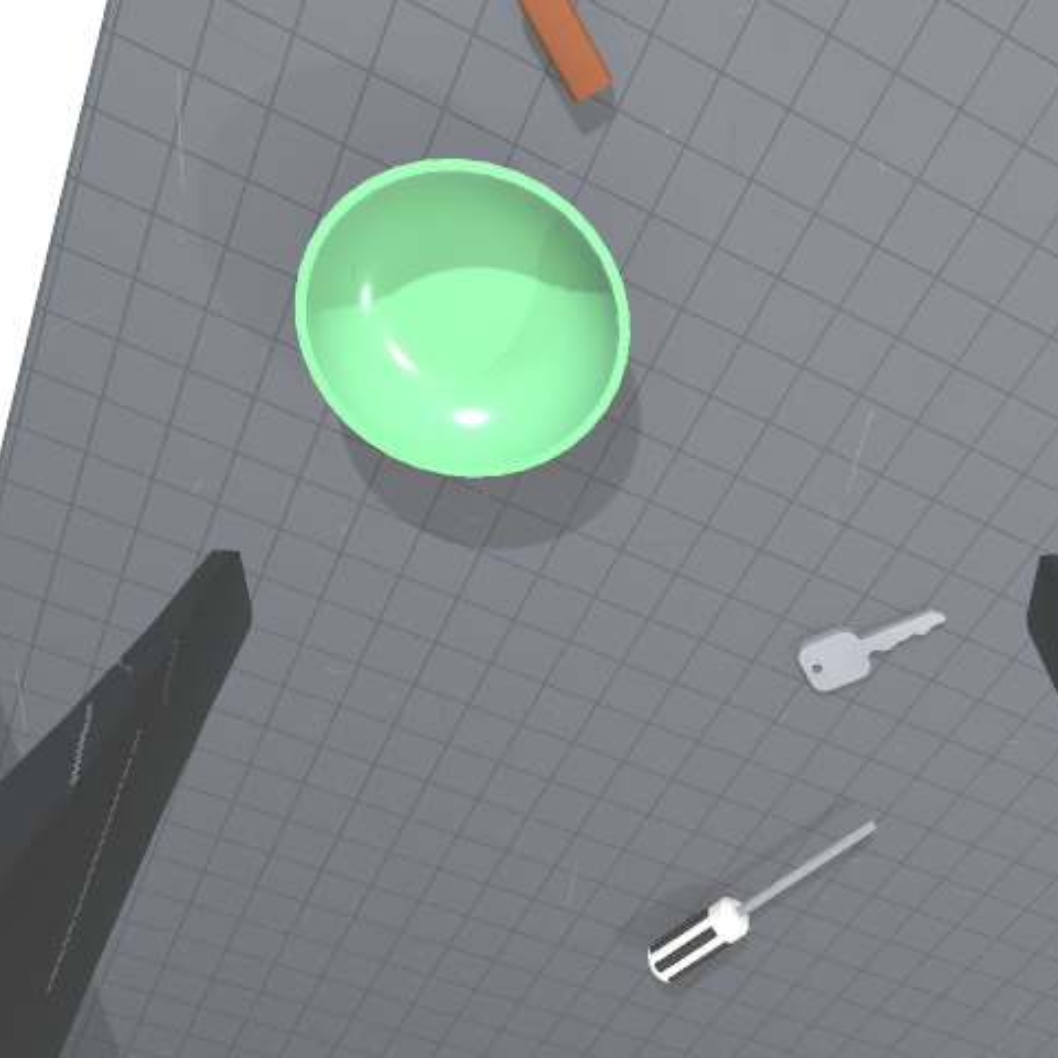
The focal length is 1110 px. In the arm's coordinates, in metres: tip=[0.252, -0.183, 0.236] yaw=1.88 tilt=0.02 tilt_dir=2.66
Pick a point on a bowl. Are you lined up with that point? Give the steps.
Bowl: at (461, 318)
Going straight down, the gripper lands at: (630, 175)
Error right in the picture ≈ -0.050 m
Error up in the picture ≈ -0.041 m
Picture right, in the arm's axes = (cos(yaw), sin(yaw)) = (cos(1.88), sin(1.88)) = (-0.304, 0.953)
Picture up, in the arm's axes = (-sin(yaw), cos(yaw)) = (-0.953, -0.304)
Move = error right · picture right + error up · picture up = -0.050 · (-0.304, 0.953) + (-0.041) · (-0.953, -0.304) = (0.054, -0.035) m
Goal = tip + move = (0.252, -0.183) + (0.054, -0.035) = (0.306, -0.218) m
Distance to move = √(0.054² + (-0.035)²) = 0.064 m
Lined up (within 0.02 m)? 0.064 ≥ 0.02, so no
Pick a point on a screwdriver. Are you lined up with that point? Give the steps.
Screwdriver: at (728, 920)
Going straight down, the gripper lands at: (630, 175)
Error right in the picture ≈ 0.039 m
Error up in the picture ≈ -0.292 m
Picture right, in the arm's axes = (cos(yaw), sin(yaw)) = (cos(1.88), sin(1.88)) = (-0.304, 0.953)
Picture up, in the arm's axes = (-sin(yaw), cos(yaw)) = (-0.953, -0.304)
Move = error right · picture right + error up · picture up = 0.039 · (-0.304, 0.953) + (-0.292) · (-0.953, -0.304) = (0.266, 0.126) m
Goal = tip + move = (0.252, -0.183) + (0.266, 0.126) = (0.518, -0.057) m
Distance to move = √(0.266² + 0.126²) = 0.294 m
Lined up (within 0.02 m)? 0.294 ≥ 0.02, so no
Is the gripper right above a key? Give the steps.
Key: at (854, 651)
Going straight down, the gripper lands at: (630, 175)
Error right in the picture ≈ 0.080 m
Error up in the picture ≈ -0.165 m
Picture right, in the arm's axes = (cos(yaw), sin(yaw)) = (cos(1.88), sin(1.88)) = (-0.304, 0.953)
Picture up, in the arm's axes = (-sin(yaw), cos(yaw)) = (-0.953, -0.304)
Move = error right · picture right + error up · picture up = 0.080 · (-0.304, 0.953) + (-0.165) · (-0.953, -0.304) = (0.133, 0.126) m
Goal = tip + move = (0.252, -0.183) + (0.133, 0.126) = (0.385, -0.057) m
Distance to move = √(0.133² + 0.126²) = 0.183 m
Lined up (within 0.02 m)? 0.183 ≥ 0.02, so no
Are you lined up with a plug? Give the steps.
Plug: at (567, 45)
Going straight down, the gripper lands at: (630, 175)
Error right in the picture ≈ -0.016 m
Error up in the picture ≈ 0.035 m
Picture right, in the arm's axes = (cos(yaw), sin(yaw)) = (cos(1.88), sin(1.88)) = (-0.304, 0.953)
Picture up, in the arm's axes = (-sin(yaw), cos(yaw)) = (-0.953, -0.304)
Move = error right · picture right + error up · picture up = -0.016 · (-0.304, 0.953) + 0.035 · (-0.953, -0.304) = (-0.028, -0.026) m
Goal = tip + move = (0.252, -0.183) + (-0.028, -0.026) = (0.224, -0.209) m
Distance to move = √((-0.028)² + (-0.026)²) = 0.038 m
Lined up (within 0.02 m)? 0.038 ≥ 0.02, so no
